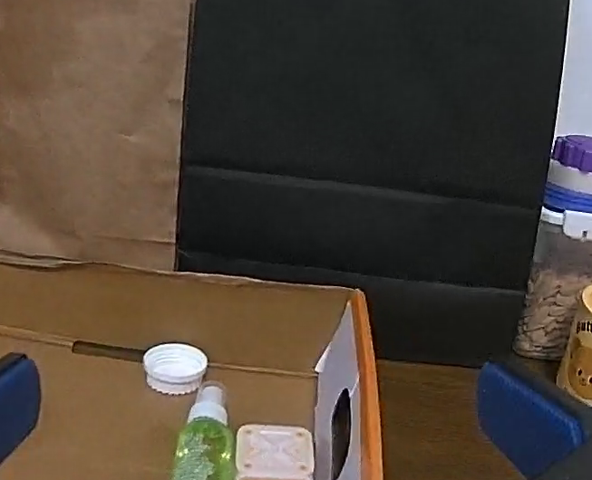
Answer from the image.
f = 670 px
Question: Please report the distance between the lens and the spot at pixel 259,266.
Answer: Approximately 0.486 m.

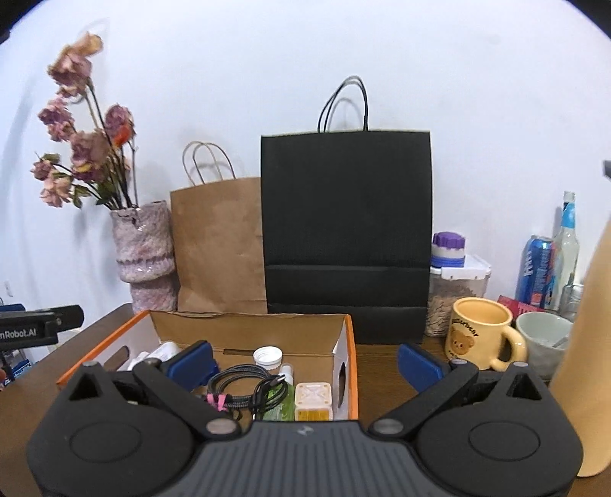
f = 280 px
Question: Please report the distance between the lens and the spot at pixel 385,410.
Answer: Approximately 0.298 m.

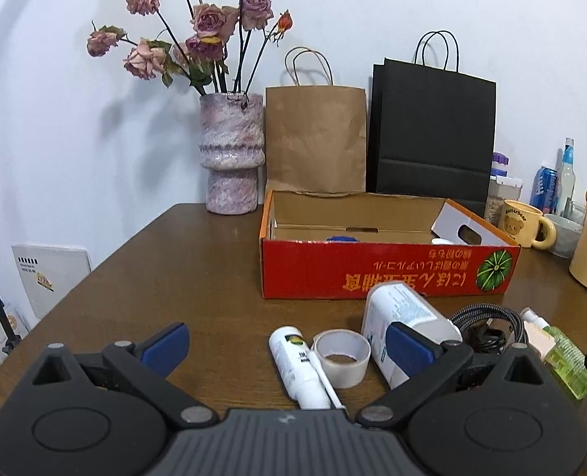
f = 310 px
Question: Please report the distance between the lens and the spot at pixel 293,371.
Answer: Approximately 0.202 m.

